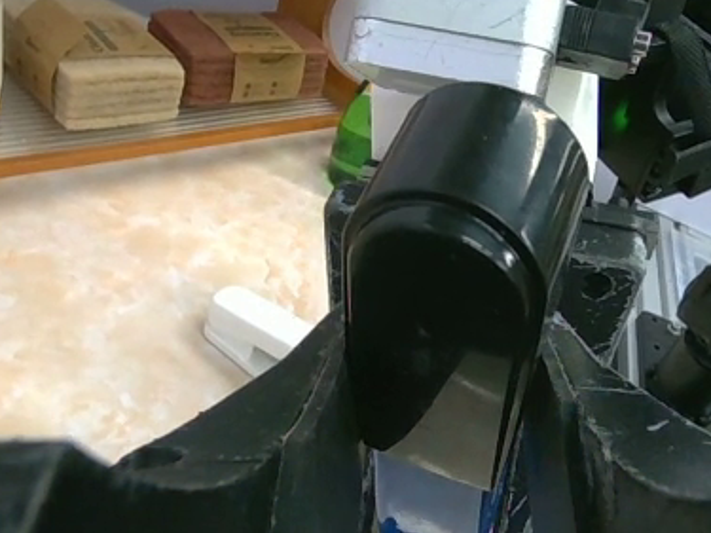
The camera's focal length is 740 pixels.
The distance between the lens and the surface at x=493, y=266 is 8.9 cm.
From the viewpoint of this photo, the surface at x=192, y=359 is 52.5 cm away.
The distance separating the surface at x=69, y=338 and the surface at x=493, y=266 is roughly 46.7 cm.
Seen from the camera, the surface at x=402, y=378 lies at a depth of 11.0 cm.
